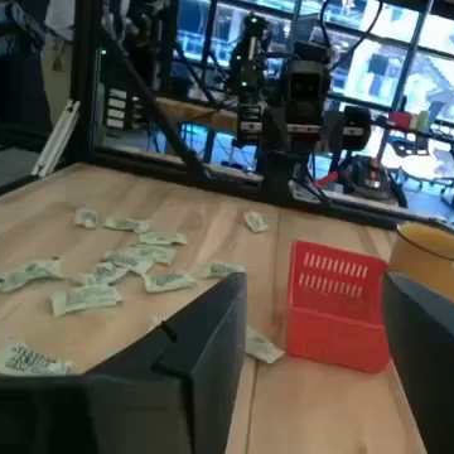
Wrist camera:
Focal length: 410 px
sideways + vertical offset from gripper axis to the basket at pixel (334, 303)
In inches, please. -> right by 1.8, then down by 7.6
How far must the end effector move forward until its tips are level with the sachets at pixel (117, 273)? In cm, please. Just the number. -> 28.2
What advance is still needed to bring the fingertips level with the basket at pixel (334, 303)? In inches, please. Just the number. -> 12.3
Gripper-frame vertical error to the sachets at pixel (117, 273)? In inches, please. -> down by 5.5
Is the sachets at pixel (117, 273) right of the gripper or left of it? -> left
